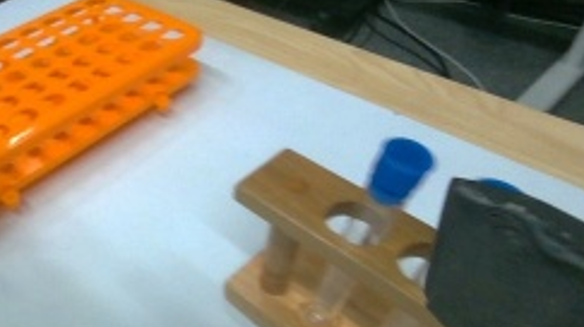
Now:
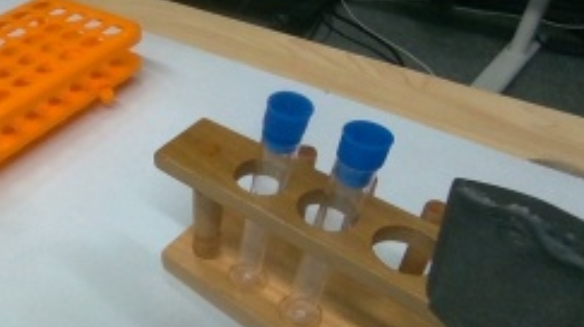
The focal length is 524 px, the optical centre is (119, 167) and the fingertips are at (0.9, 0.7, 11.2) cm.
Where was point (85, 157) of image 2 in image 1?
[139, 168]
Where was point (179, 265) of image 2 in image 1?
[242, 298]
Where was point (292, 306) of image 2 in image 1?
out of view
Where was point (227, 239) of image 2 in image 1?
[298, 275]
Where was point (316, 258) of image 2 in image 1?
[402, 311]
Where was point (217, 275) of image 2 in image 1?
[285, 313]
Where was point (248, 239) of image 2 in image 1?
[330, 283]
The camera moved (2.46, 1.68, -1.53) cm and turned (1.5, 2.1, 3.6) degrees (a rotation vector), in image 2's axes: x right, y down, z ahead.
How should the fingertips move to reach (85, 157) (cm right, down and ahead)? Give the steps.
Same point in image 1: (139, 168)
Lens distortion: small
Without the rotation = (139, 168) rotated by (-1.5, -2.1, -3.6) degrees = (120, 181)
Parallax in x = 120 − 85 = 35 px
Pixels from centre = 120 − 119 = 1 px
Depth = (focal length × move right − pixels from centre × move ahead) ÷ parallax = (524 × 2.46 − 1 × (-1.53)) ÷ 35 = (1289.04 − (-1.53)) ÷ 35 = 1290.57 ÷ 35 = 36.9 cm
Right of the camera = (x − centre x) × depth ÷ focal length = (85 − 119) × 36.9 ÷ 524 = -2.4 cm
Down from the camera = (y − centre y) × depth ÷ focal length = (157 − 167) × 36.9 ÷ 524 = -0.7 cm
From the fingertips = (right, down, depth) − fingertips = (-2.4, -0.7, 36.9) − (0.9, 0.7, 11.2) = (-3.3, -1.4, 25.7) cm
Is that point where the fingertips would close? no
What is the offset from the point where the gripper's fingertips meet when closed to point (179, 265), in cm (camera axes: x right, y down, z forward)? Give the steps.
Same point in image 1: (242, 298)
Lens distortion: small
Without the rotation = (242, 298) rotated by (-1.5, -2.1, -3.6) degrees = (231, 304)
Parallax in x = 231 − 179 = 52 px
Pixels from centre = 231 − 119 = 112 px
Depth = (focal length × move right − pixels from centre × move ahead) ÷ parallax = (524 × 2.46 − 112 × (-1.53)) ÷ 52 = (1289.04 − (-171.36)) ÷ 52 = 1460.4 ÷ 52 = 28.1 cm
Right of the camera = (x − centre x) × depth ÷ focal length = (179 − 119) × 28.1 ÷ 524 = 3.2 cm
Down from the camera = (y − centre y) × depth ÷ focal length = (265 − 167) × 28.1 ÷ 524 = 5.3 cm
From the fingertips = (right, down, depth) − fingertips = (3.2, 5.3, 28.1) − (0.9, 0.7, 11.2) = (2.3, 4.6, 16.9) cm
Is that point where the fingertips would close? no
